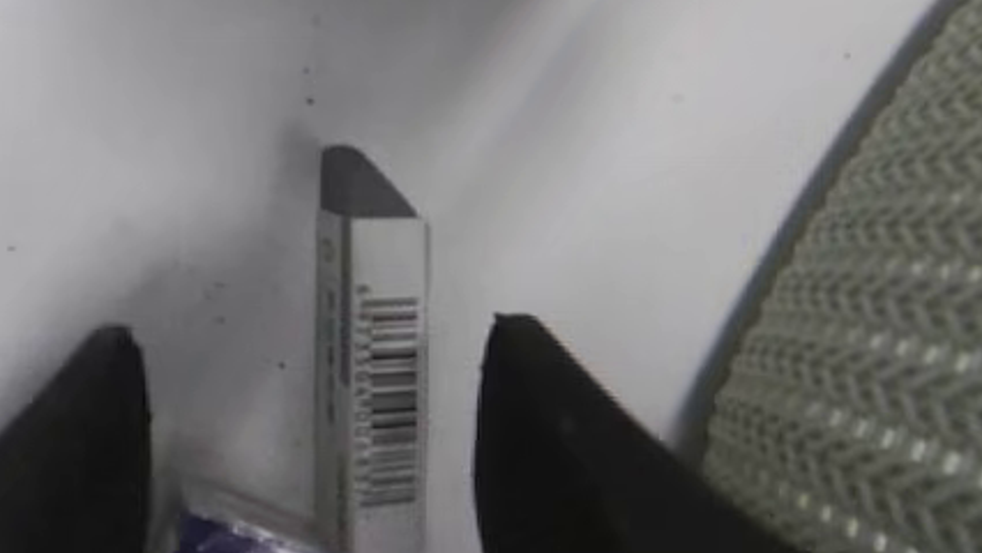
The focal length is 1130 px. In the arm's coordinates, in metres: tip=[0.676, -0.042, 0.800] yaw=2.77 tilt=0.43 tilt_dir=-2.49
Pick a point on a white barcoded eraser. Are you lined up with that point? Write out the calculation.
White barcoded eraser: pixel (374, 381)
Where the gripper would land: (264, 355)
Gap right in the picture ≈ 0.011 m
Gap up in the picture ≈ -0.001 m
Picture right, in the arm's axes = (cos(yaw), sin(yaw)) = (cos(2.77), sin(2.77)) = (-0.932, 0.363)
Picture up, in the arm's axes = (-sin(yaw), cos(yaw)) = (-0.363, -0.932)
Move = gap right × picture right + gap up × picture up = 0.011 × (-0.932, 0.363) + (-0.001) × (-0.363, -0.932) = (-0.010, 0.005) m
New position = tip + move = (0.676, -0.042) + (-0.010, 0.005) = (0.666, -0.037) m
Length of the move = √((-0.010)² + 0.005²) = 0.011 m
Lined up (within 0.02 m)? 0.011 < 0.02, so yes
